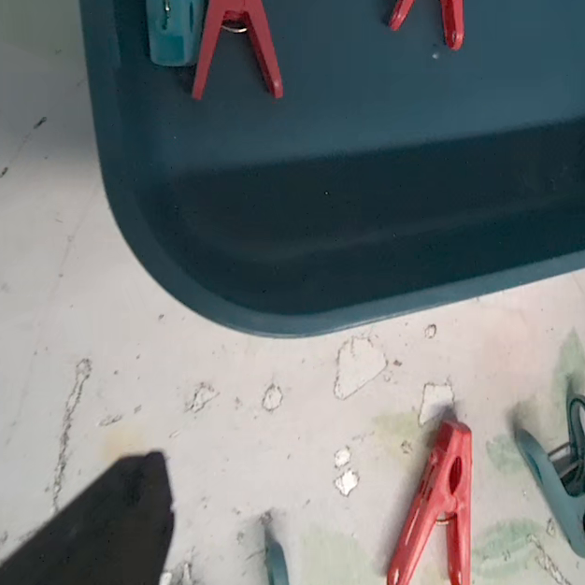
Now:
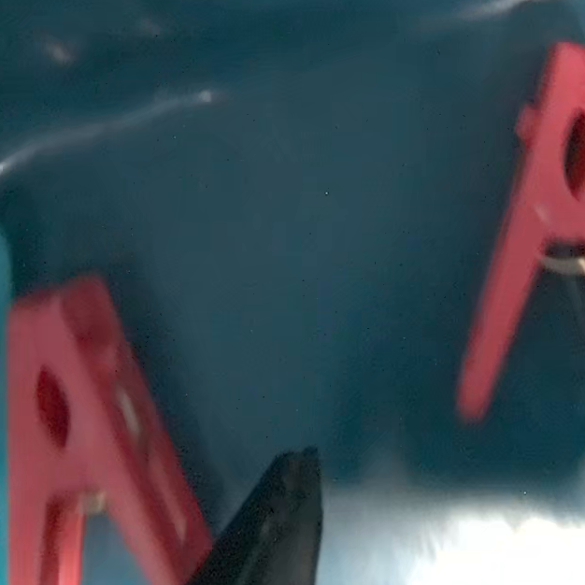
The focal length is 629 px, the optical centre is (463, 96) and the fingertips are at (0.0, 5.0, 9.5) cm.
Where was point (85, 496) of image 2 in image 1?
[237, 19]
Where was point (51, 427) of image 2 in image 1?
out of view
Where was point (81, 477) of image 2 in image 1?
[243, 7]
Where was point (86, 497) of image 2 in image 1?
[237, 20]
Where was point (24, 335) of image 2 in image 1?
out of view
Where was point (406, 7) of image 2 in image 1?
out of view
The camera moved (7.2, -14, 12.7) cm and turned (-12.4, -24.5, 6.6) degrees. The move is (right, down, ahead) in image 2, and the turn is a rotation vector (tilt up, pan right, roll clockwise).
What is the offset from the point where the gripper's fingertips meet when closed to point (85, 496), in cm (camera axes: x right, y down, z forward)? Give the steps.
Match in image 1: (237, 19)
Lens distortion: small
Without the rotation = (237, 19) rotated by (12.4, 24.5, -6.6) degrees = (497, -106)
Shift in y = -106 - 496 = -602 px
Pixels from centre = -106 - 96 = -202 px
Depth = (focal length · move down - pixels from centre · move ahead) / shift = (629 · (-14) - (-202) · 12.7) / (-602) = (-8806 - (-2565.4)) / (-602) = -6240.6 / (-602) = 10.4 cm
Right of the camera ≈ -6.3 cm
Down from the camera ≈ 6.2 cm
From the fingertips = (right, down, depth) - fingertips = (-6.3, 6.2, 10.4) - (0.0, 5.0, 9.5) = (-6.3, 1.2, 0.9) cm
Is that point where the fingertips would close? no
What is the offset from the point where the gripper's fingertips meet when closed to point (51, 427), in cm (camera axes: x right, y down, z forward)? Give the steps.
Match in image 1: out of view, so can't triangulate
Depth by eye ≈ 9.8 cm
Right of the camera ≈ -6.4 cm
Down from the camera ≈ 4.8 cm
From the fingertips = (right, down, depth) - fingertips = (-6.4, 4.8, 9.8) - (0.0, 5.0, 9.5) = (-6.4, -0.2, 0.3) cm
Is that point where the fingertips would close? no
